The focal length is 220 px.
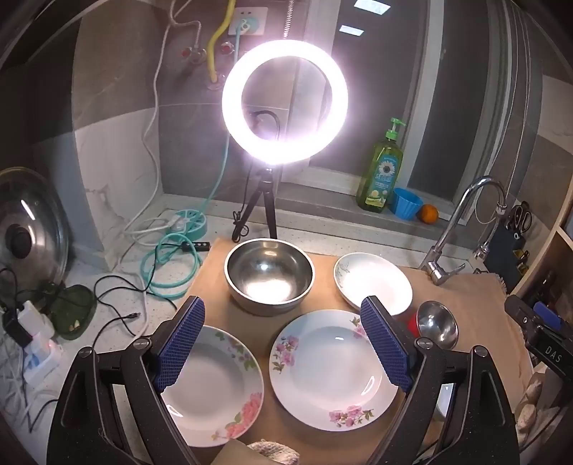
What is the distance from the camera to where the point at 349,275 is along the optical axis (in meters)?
0.459

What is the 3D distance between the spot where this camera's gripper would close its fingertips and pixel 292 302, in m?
0.180

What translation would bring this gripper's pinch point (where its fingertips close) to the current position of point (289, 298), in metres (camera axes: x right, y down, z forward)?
(0.012, 0.067, 0.229)

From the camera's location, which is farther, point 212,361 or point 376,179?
point 376,179

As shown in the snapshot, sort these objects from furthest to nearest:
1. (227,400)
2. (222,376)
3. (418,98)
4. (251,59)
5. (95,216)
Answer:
(418,98)
(95,216)
(251,59)
(222,376)
(227,400)

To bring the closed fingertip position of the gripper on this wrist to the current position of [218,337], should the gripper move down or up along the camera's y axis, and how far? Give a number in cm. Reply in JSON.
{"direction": "down", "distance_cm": 10.8}

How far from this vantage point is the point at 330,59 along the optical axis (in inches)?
12.49

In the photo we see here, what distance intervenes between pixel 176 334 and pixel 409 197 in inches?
29.98

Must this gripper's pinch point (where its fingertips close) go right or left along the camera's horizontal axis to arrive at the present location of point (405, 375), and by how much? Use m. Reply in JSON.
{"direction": "right", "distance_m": 0.044}

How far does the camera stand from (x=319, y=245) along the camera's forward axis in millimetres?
594

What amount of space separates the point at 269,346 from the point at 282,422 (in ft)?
0.405

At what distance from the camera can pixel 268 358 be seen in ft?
0.963

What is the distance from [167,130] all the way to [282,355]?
1.975 ft

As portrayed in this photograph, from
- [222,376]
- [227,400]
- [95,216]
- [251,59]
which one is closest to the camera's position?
[227,400]

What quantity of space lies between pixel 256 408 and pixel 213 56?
682mm

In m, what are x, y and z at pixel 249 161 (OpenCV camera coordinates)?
(-0.088, -0.201, 0.549)

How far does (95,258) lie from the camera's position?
1.235 ft

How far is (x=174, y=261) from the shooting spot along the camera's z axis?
0.463m

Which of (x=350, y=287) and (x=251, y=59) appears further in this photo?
(x=350, y=287)

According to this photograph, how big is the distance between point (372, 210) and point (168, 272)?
57.3 centimetres

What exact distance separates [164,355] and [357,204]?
25.76 inches

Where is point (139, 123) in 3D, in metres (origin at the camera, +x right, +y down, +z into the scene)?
(-0.352, -0.279, 0.403)

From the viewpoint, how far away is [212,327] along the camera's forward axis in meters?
0.285

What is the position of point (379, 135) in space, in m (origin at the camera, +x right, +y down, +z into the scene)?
(0.305, -0.323, 0.595)

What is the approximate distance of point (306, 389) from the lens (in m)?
0.251

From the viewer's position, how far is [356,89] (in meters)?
0.522

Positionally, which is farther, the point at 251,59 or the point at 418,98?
the point at 418,98
